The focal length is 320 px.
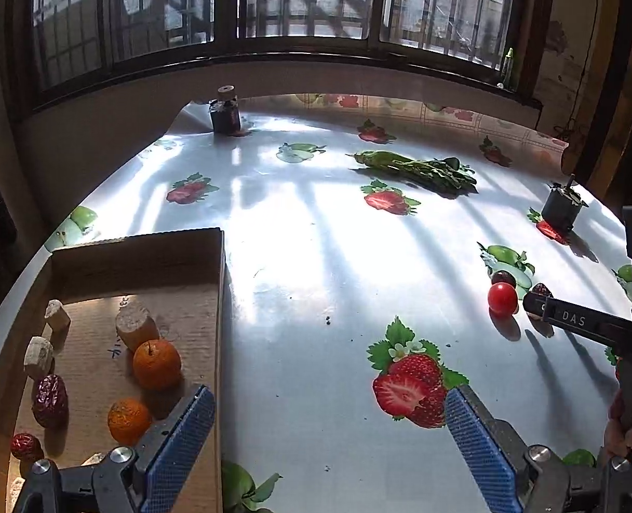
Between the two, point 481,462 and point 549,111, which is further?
point 549,111

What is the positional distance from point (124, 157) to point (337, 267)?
4.798ft

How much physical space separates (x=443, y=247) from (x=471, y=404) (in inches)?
10.27

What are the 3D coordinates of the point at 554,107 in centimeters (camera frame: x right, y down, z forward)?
(104.5, -72.5, 102.6)

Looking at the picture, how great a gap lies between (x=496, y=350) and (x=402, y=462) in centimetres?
12.8

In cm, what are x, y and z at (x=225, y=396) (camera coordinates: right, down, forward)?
(-6.2, 9.2, 19.4)

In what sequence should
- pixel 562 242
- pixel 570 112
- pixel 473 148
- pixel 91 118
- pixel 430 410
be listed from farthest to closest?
pixel 91 118, pixel 570 112, pixel 473 148, pixel 562 242, pixel 430 410

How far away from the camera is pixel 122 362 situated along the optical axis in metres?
0.20

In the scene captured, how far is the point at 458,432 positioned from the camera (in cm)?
8.9

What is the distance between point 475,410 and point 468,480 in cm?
12.0

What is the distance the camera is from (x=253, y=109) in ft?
2.07

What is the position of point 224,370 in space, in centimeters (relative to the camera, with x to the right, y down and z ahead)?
(-6.6, 7.9, 20.9)

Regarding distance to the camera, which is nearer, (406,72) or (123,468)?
(123,468)

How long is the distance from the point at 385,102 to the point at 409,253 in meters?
0.43

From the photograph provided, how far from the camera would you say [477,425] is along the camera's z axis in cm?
7.7

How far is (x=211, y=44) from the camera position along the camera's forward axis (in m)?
1.11

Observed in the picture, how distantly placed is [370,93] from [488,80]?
55.4cm

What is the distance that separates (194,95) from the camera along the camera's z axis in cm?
113.4

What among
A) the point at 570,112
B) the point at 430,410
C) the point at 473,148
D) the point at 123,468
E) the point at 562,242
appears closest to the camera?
the point at 123,468

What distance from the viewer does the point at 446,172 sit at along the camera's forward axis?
431 millimetres

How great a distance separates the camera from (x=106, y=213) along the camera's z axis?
0.36 metres

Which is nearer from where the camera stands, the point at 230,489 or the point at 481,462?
the point at 481,462

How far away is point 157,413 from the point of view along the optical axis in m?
0.18
